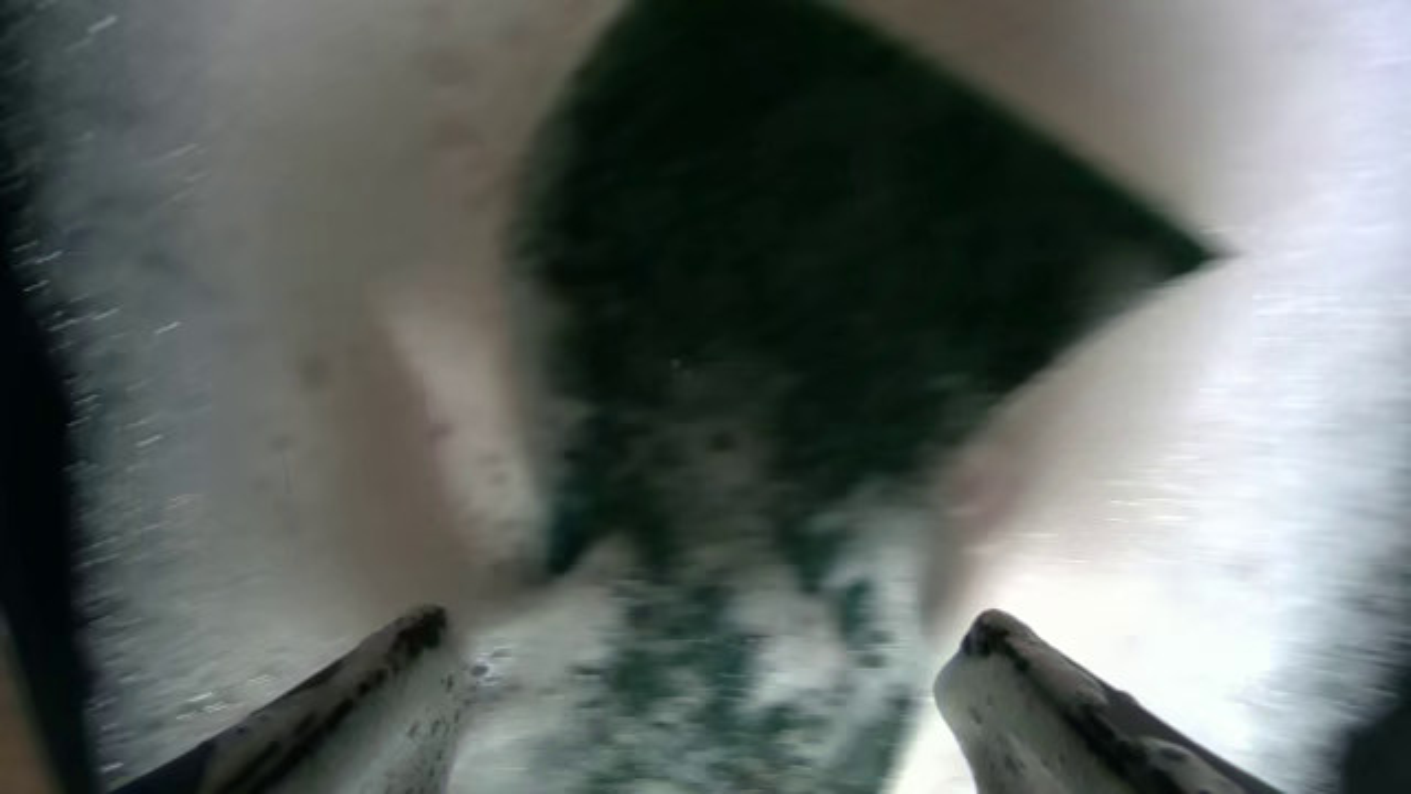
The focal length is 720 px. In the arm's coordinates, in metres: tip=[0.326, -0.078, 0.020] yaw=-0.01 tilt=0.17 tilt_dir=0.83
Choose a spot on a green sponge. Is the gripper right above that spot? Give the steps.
Green sponge: pixel (816, 331)
Spot straight below the gripper: (699, 616)
Gap right in the image ≈ 0.016 m
Gap up in the image ≈ 0.041 m
Image right, in the arm's axes = (cos(yaw), sin(yaw)) = (cos(-0.01), sin(-0.01)) = (1.000, -0.010)
Image up, in the arm's axes = (-sin(yaw), cos(yaw)) = (0.010, 1.000)
Move = gap right × image right + gap up × image up = 0.016 × (1.000, -0.010) + 0.041 × (0.010, 1.000) = (0.016, 0.041) m
Target = tip + move = (0.326, -0.078) + (0.016, 0.041) = (0.342, -0.037) m
Distance to move = √(0.016² + 0.041²) = 0.044 m
Lined up (within 0.02 m)? 0.044 ≥ 0.02, so no
